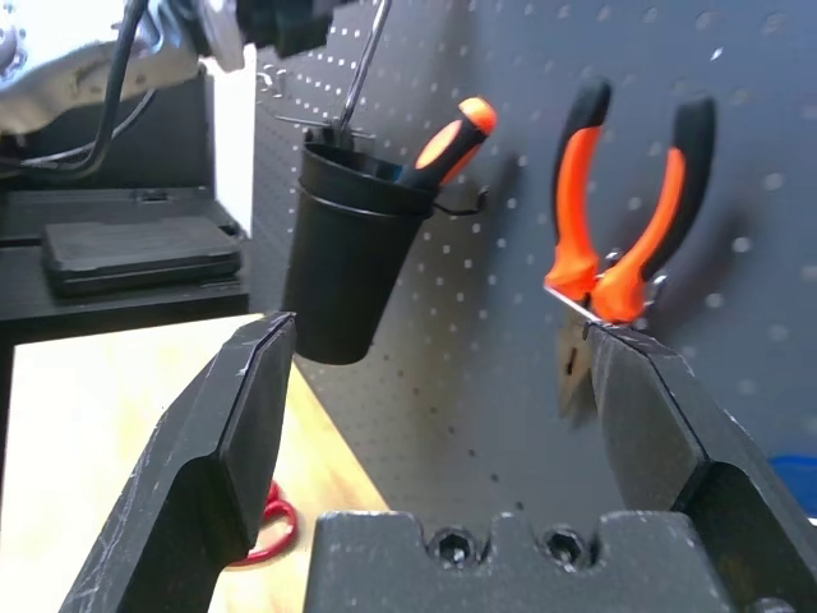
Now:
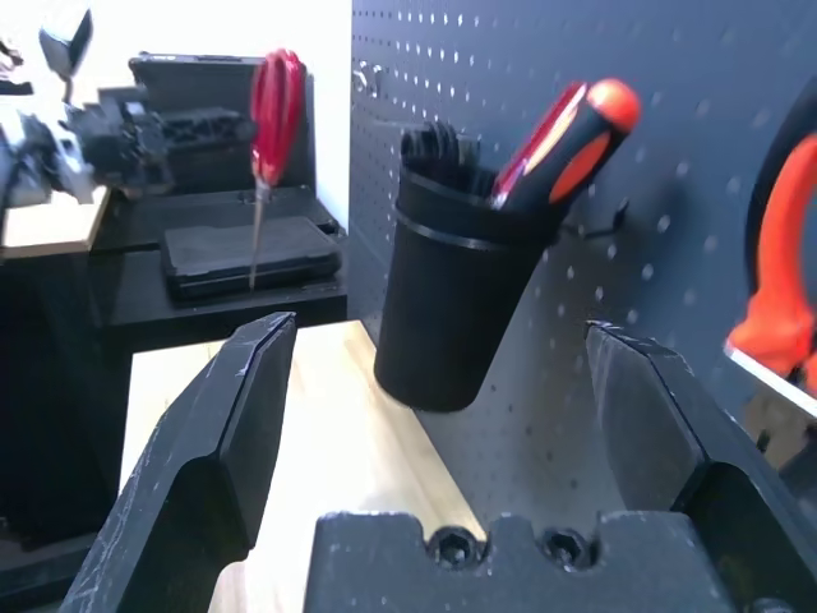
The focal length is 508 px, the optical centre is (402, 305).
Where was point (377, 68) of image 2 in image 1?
[281, 71]
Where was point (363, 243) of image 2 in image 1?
[265, 237]
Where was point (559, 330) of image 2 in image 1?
[437, 298]
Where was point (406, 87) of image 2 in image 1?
[309, 90]
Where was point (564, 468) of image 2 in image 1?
[442, 416]
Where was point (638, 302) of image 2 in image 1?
[495, 268]
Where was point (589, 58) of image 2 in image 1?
[457, 73]
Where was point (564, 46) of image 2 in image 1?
[439, 63]
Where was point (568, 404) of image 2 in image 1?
[445, 360]
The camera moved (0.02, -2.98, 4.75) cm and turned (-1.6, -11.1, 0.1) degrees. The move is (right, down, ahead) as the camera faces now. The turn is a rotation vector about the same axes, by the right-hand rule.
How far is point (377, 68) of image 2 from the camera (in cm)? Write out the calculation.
Same point in image 1: (281, 71)
Lens distortion: small
Without the rotation = (281, 71) rotated by (1.6, 11.1, -0.1) degrees = (380, 60)
Disparity in y = 60 - 68 = -8 px, too small to triangulate
Depth by eye: about 52.8 cm
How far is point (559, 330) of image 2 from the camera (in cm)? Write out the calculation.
Same point in image 1: (437, 298)
Lens distortion: small
Without the rotation = (437, 298) rotated by (1.6, 11.1, -0.1) degrees = (539, 283)
Disparity in y = 283 - 330 = -47 px
Pixels from centre = 283 - 305 = -22 px
Depth = (focal length * move down - pixels from centre * move ahead) / disparity = (508 * (-2.98) - (-22) * 4.75) / (-47) = (-1513.84 - (-104.5)) / (-47) = -1409.34 / (-47) = 30.0 cm
